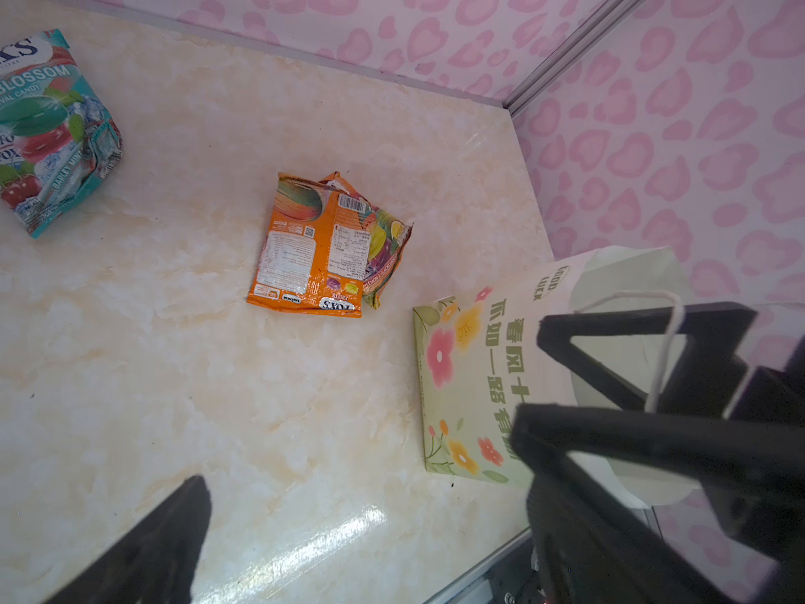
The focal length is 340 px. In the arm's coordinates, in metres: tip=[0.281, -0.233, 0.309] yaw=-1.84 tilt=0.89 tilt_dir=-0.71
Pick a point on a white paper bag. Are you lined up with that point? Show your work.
White paper bag: at (471, 376)
Where the gripper would land if lowered vertically: (226, 441)
Gap right in the image ≈ 0.198 m
Gap up in the image ≈ 0.056 m
Image right, in the arm's axes = (cos(yaw), sin(yaw)) = (cos(-1.84), sin(-1.84)) = (-0.266, -0.964)
Image up, in the arm's axes = (-sin(yaw), cos(yaw)) = (0.964, -0.266)
Move = gap right × image right + gap up × image up = 0.198 × (-0.266, -0.964) + 0.056 × (0.964, -0.266) = (0.001, -0.206) m
New position = tip + move = (0.281, -0.233) + (0.001, -0.206) = (0.282, -0.439) m
Length of the move = √(0.001² + (-0.206)²) = 0.206 m
Lined up (within 0.02 m)? 0.206 ≥ 0.02, so no
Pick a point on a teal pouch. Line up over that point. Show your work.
Teal pouch: at (16, 132)
Where the gripper would land if lowered vertically: (226, 441)
Gap right in the image ≈ -0.206 m
Gap up in the image ≈ 0.248 m
Image right, in the arm's axes = (cos(yaw), sin(yaw)) = (cos(-1.84), sin(-1.84)) = (-0.266, -0.964)
Image up, in the arm's axes = (-sin(yaw), cos(yaw)) = (0.964, -0.266)
Move = gap right × image right + gap up × image up = -0.206 × (-0.266, -0.964) + 0.248 × (0.964, -0.266) = (0.294, 0.133) m
New position = tip + move = (0.281, -0.233) + (0.294, 0.133) = (0.575, -0.100) m
Length of the move = √(0.294² + 0.133²) = 0.323 m
Lined up to begin with (within 0.02 m)? 0.323 ≥ 0.02, so no
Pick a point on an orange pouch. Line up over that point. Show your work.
Orange pouch: at (315, 250)
Where the gripper would land if lowered vertically: (226, 441)
Gap right in the image ≈ 0.070 m
Gap up in the image ≈ 0.197 m
Image right, in the arm's axes = (cos(yaw), sin(yaw)) = (cos(-1.84), sin(-1.84)) = (-0.266, -0.964)
Image up, in the arm's axes = (-sin(yaw), cos(yaw)) = (0.964, -0.266)
Move = gap right × image right + gap up × image up = 0.070 × (-0.266, -0.964) + 0.197 × (0.964, -0.266) = (0.171, -0.120) m
New position = tip + move = (0.281, -0.233) + (0.171, -0.120) = (0.452, -0.353) m
Length of the move = √(0.171² + (-0.120)²) = 0.209 m
Lined up to begin with (within 0.02 m)? 0.209 ≥ 0.02, so no
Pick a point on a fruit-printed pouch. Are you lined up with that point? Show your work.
Fruit-printed pouch: at (388, 237)
Where the gripper would land if lowered vertically: (226, 441)
Gap right in the image ≈ 0.170 m
Gap up in the image ≈ 0.235 m
Image right, in the arm's axes = (cos(yaw), sin(yaw)) = (cos(-1.84), sin(-1.84)) = (-0.266, -0.964)
Image up, in the arm's axes = (-sin(yaw), cos(yaw)) = (0.964, -0.266)
Move = gap right × image right + gap up × image up = 0.170 × (-0.266, -0.964) + 0.235 × (0.964, -0.266) = (0.181, -0.226) m
New position = tip + move = (0.281, -0.233) + (0.181, -0.226) = (0.462, -0.459) m
Length of the move = √(0.181² + (-0.226)²) = 0.290 m
Lined up (within 0.02 m)? 0.290 ≥ 0.02, so no
